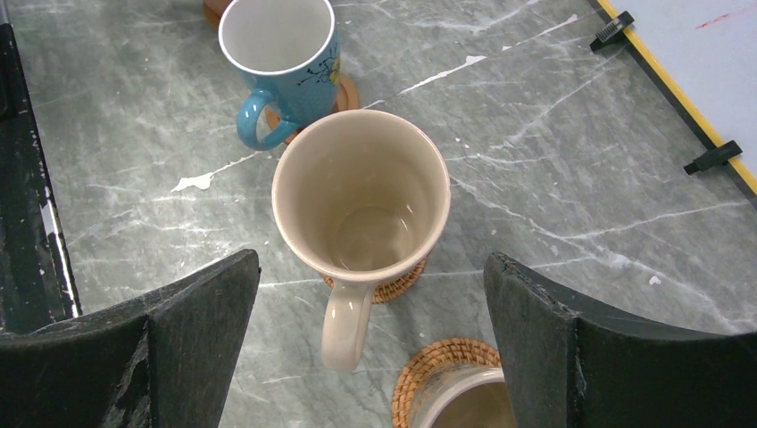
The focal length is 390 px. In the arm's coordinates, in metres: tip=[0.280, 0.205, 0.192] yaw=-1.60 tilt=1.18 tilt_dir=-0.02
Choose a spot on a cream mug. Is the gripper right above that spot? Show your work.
Cream mug: pixel (361, 177)
Where the gripper would land: (374, 275)
Gap right in the picture ≈ -0.012 m
Gap up in the picture ≈ 0.078 m
Picture right, in the arm's axes = (cos(yaw), sin(yaw)) = (cos(-1.60), sin(-1.60)) = (-0.029, -1.000)
Picture up, in the arm's axes = (-sin(yaw), cos(yaw)) = (1.000, -0.029)
Move = gap right × picture right + gap up × picture up = -0.012 × (-0.029, -1.000) + 0.078 × (1.000, -0.029) = (0.078, 0.010) m
New position = tip + move = (0.280, 0.205) + (0.078, 0.010) = (0.358, 0.215) m
Distance to move = √(0.078² + 0.010²) = 0.079 m
Lined up (within 0.02 m)? 0.079 ≥ 0.02, so no
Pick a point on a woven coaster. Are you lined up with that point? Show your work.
Woven coaster: pixel (458, 349)
Where the gripper would land: (374, 275)
Gap right in the picture ≈ 0.062 m
Gap up in the picture ≈ -0.038 m
Picture right, in the arm's axes = (cos(yaw), sin(yaw)) = (cos(-1.60), sin(-1.60)) = (-0.029, -1.000)
Picture up, in the arm's axes = (-sin(yaw), cos(yaw)) = (1.000, -0.029)
Move = gap right × picture right + gap up × picture up = 0.062 × (-0.029, -1.000) + (-0.038) × (1.000, -0.029) = (-0.040, -0.061) m
New position = tip + move = (0.280, 0.205) + (-0.040, -0.061) = (0.240, 0.144) m
Distance to move = √((-0.040)² + (-0.061)²) = 0.073 m
Lined up (within 0.02 m)? 0.073 ≥ 0.02, so no
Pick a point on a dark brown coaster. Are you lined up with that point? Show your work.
Dark brown coaster: pixel (348, 97)
Where the gripper would land: (374, 275)
Gap right in the picture ≈ -0.033 m
Gap up in the picture ≈ 0.191 m
Picture right, in the arm's axes = (cos(yaw), sin(yaw)) = (cos(-1.60), sin(-1.60)) = (-0.029, -1.000)
Picture up, in the arm's axes = (-sin(yaw), cos(yaw)) = (1.000, -0.029)
Move = gap right × picture right + gap up × picture up = -0.033 × (-0.029, -1.000) + 0.191 × (1.000, -0.029) = (0.192, 0.027) m
New position = tip + move = (0.280, 0.205) + (0.192, 0.027) = (0.472, 0.232) m
Distance to move = √(0.192² + 0.027²) = 0.194 m
Lined up (within 0.02 m)? 0.194 ≥ 0.02, so no
